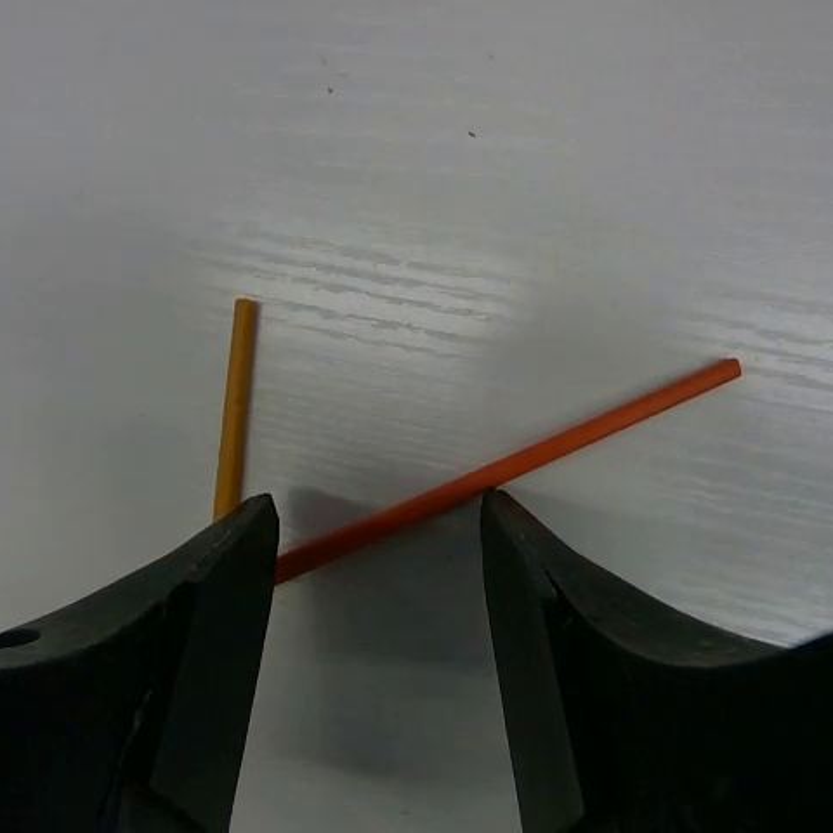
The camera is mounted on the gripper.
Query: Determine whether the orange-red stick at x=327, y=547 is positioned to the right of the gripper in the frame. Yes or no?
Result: no
